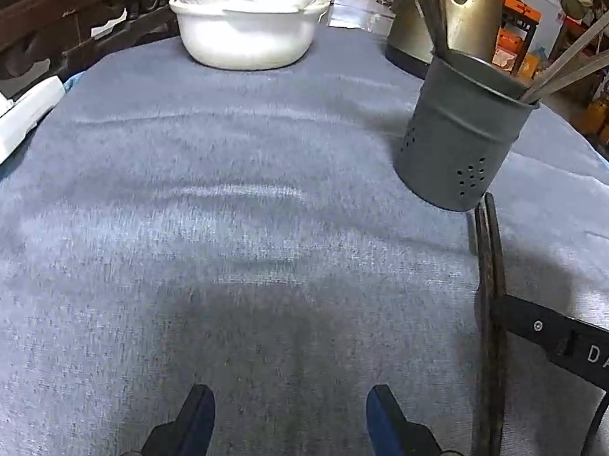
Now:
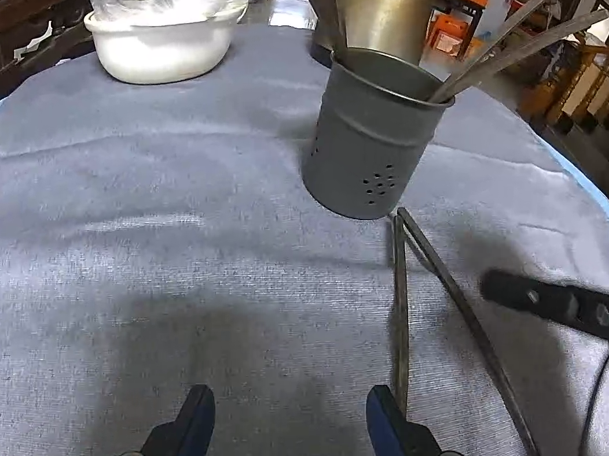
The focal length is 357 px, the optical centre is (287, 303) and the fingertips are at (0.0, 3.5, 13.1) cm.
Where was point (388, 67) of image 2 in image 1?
[477, 68]
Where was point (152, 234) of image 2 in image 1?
[256, 203]
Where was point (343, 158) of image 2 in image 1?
[440, 148]
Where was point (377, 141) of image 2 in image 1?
[473, 134]
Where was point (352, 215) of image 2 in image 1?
[441, 206]
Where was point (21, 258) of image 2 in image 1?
[112, 214]
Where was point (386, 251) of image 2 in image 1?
[471, 242]
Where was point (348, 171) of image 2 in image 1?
[444, 161]
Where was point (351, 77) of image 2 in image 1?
[452, 72]
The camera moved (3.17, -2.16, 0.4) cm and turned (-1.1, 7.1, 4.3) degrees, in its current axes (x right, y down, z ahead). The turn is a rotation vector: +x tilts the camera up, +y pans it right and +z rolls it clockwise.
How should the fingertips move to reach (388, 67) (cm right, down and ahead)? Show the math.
Match in image 1: (477, 68)
Lens distortion: too large to triangulate
Depth ≈ 20.4 cm
Right of the camera ≈ 7.2 cm
Down from the camera ≈ -16.6 cm
From the fingertips = (right, down, depth) - fingertips = (7.2, -16.6, 20.4) - (0.0, 3.5, 13.1) = (7.2, -20.1, 7.3) cm
Between the fingers? no
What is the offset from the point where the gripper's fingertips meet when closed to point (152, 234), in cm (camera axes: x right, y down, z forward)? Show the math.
Match in image 1: (256, 203)
Lens distortion: too large to triangulate
Depth ≈ 20.7 cm
Right of the camera ≈ -8.4 cm
Down from the camera ≈ -4.2 cm
From the fingertips = (right, down, depth) - fingertips = (-8.4, -4.2, 20.7) - (0.0, 3.5, 13.1) = (-8.4, -7.7, 7.6) cm
Between the fingers? no
